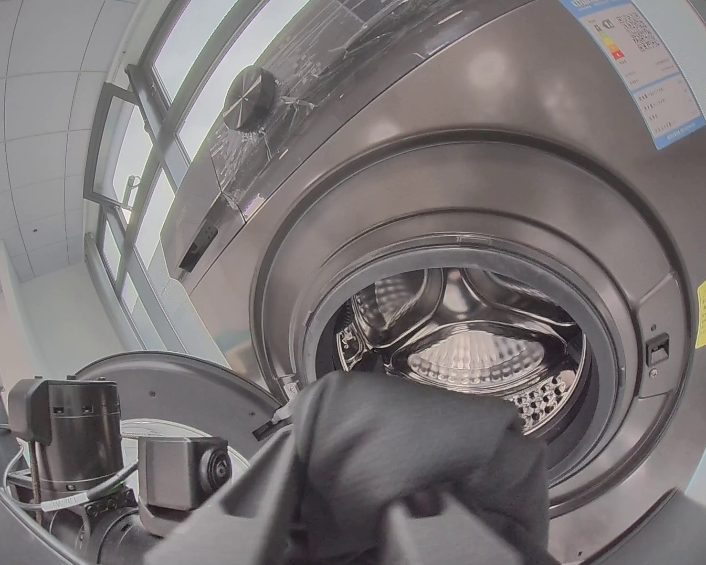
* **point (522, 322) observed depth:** 16.5 inches
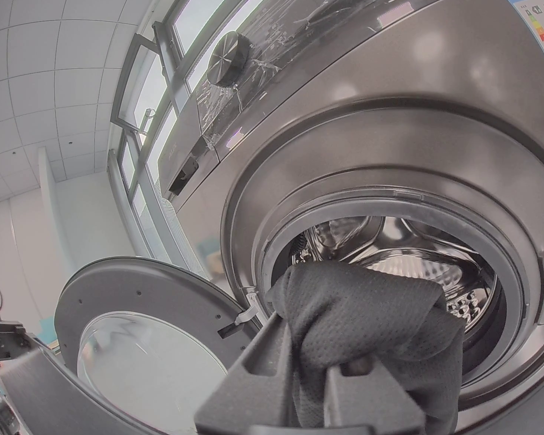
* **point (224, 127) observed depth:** 7.9 inches
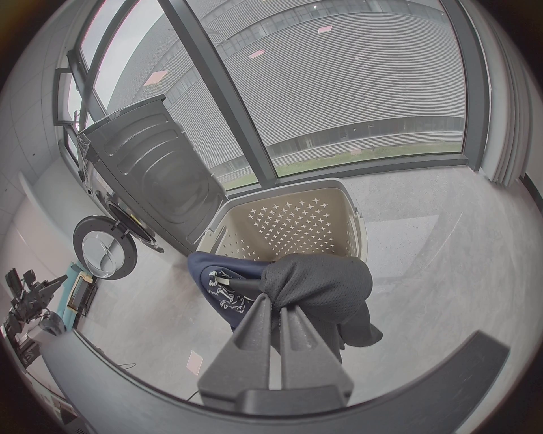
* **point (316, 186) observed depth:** 14.1 inches
